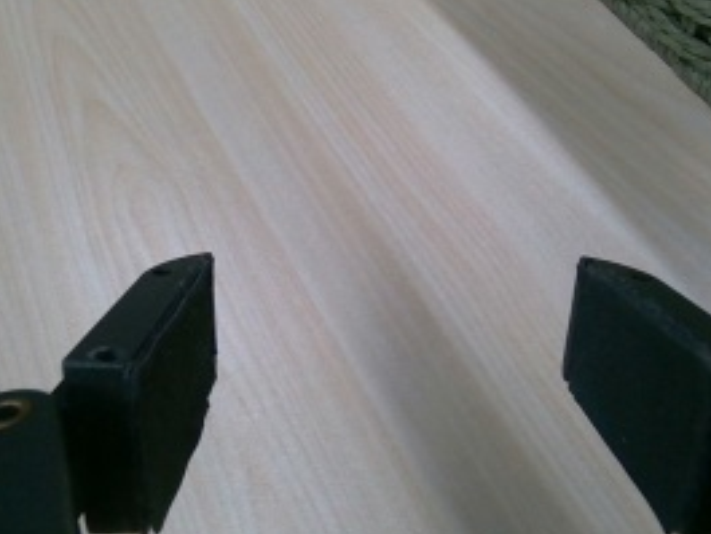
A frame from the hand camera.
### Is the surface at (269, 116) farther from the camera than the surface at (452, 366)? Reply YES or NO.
YES

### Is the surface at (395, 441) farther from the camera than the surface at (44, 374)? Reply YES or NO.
NO

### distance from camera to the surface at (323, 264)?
Around 18.2 cm

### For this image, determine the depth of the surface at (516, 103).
Around 18.5 cm

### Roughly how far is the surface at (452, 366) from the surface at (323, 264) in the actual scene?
Around 5.0 cm

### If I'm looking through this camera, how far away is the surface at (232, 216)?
Around 19.4 cm

